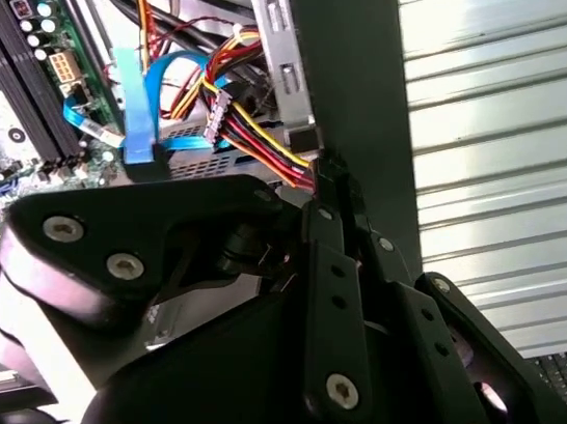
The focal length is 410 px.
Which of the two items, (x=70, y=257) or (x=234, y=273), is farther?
(x=234, y=273)

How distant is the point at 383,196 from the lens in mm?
177

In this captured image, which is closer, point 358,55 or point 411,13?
point 358,55

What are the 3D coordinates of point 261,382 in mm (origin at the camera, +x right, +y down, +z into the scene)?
(-4, 29, 69)

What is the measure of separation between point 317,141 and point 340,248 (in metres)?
0.067

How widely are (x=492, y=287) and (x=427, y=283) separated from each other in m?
0.361

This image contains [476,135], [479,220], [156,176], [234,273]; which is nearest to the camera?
[234,273]

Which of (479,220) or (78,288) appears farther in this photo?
(479,220)

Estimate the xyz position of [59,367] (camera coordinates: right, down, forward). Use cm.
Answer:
(-3.7, 2.6, 6.8)

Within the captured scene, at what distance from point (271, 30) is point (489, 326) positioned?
121 millimetres

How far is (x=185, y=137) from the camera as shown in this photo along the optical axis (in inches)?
10.58

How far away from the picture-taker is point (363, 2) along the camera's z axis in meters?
0.139

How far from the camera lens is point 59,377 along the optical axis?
0.069 meters

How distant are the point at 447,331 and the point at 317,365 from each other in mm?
40

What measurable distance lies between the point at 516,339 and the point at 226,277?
0.472 m

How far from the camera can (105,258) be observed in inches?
2.80

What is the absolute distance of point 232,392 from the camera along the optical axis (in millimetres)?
65

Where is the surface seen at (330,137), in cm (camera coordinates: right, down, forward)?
(1.9, -3.0, 16.4)

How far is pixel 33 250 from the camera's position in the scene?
0.066 metres

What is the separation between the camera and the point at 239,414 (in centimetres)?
6.2

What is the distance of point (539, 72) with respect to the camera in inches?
12.43

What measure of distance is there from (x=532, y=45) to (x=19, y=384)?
420mm

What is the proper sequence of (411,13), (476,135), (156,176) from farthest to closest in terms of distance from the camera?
(476,135)
(411,13)
(156,176)
